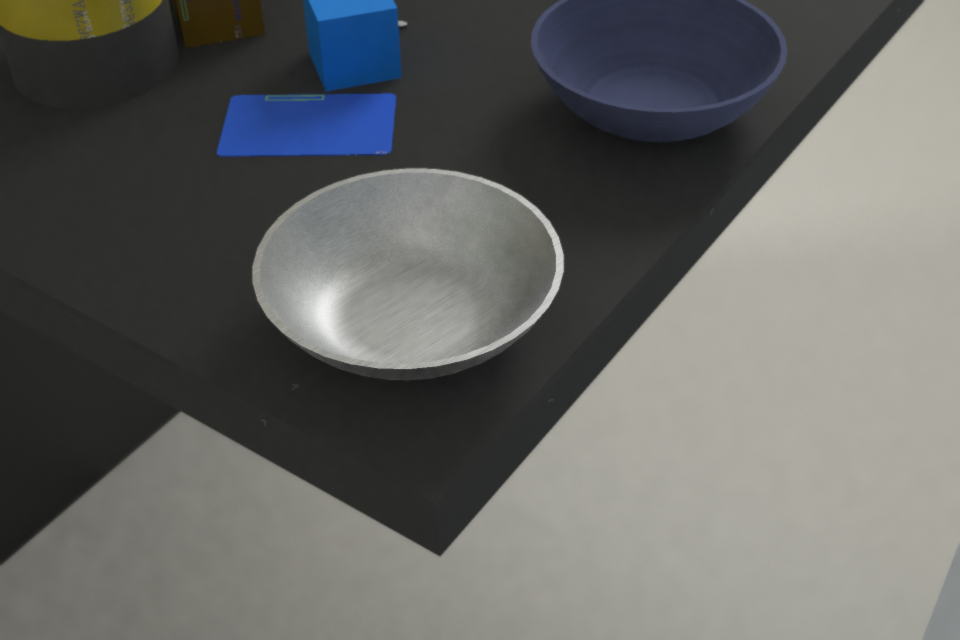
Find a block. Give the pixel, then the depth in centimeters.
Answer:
[353,41], 66.2 centimeters

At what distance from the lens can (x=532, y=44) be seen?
63.3 cm

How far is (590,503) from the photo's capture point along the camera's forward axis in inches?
64.22

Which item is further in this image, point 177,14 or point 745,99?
point 177,14

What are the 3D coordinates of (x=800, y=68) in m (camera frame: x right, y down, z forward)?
(0.171, -0.134, 0.687)

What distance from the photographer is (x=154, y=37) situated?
668 millimetres

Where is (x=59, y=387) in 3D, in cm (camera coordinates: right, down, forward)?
(-50.1, 8.0, 153.8)

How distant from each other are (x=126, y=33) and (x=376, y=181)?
179 millimetres

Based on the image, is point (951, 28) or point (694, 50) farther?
point (951, 28)

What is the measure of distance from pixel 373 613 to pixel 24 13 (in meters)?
1.015

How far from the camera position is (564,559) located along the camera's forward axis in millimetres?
1568

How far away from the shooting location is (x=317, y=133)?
647 mm

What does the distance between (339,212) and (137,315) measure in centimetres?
9.7

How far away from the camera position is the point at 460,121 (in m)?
0.654

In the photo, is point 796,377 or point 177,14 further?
point 796,377

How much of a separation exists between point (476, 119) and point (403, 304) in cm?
14.8

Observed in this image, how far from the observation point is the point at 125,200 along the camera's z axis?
60.9 cm

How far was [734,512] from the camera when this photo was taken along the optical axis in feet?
5.307
